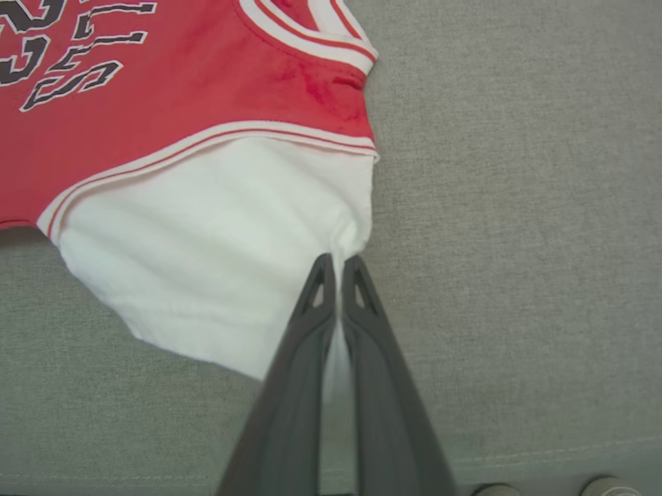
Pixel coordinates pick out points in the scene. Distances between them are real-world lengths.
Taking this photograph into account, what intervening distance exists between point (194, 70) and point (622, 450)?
0.306 metres

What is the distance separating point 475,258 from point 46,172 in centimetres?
24.4

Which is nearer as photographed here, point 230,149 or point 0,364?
point 230,149

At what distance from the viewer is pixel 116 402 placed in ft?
0.594

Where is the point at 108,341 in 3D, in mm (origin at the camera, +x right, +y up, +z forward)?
(-122, -51, 186)

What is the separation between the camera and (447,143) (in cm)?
18.9

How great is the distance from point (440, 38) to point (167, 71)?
0.169 metres

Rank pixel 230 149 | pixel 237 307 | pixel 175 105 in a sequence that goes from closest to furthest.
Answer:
pixel 237 307
pixel 230 149
pixel 175 105

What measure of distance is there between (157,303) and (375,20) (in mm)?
210

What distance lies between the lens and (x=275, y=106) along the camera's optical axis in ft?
0.594

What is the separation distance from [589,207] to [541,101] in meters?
0.068

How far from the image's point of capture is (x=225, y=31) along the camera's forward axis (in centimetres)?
20.3

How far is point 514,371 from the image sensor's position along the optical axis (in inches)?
6.57

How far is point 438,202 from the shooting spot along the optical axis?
0.601 ft

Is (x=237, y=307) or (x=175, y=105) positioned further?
(x=175, y=105)

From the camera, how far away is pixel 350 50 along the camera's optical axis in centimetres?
19.5

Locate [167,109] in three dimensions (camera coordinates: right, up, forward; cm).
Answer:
(-9.3, 7.9, 19.0)

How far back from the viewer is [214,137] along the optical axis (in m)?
0.172

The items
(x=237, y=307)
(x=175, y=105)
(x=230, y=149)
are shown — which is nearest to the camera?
(x=237, y=307)

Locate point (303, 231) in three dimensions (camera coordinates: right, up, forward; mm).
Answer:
(-11, 7, 142)

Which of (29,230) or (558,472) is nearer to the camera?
(558,472)

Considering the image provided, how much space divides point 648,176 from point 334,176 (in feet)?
0.578

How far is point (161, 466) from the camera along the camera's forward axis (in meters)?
0.175
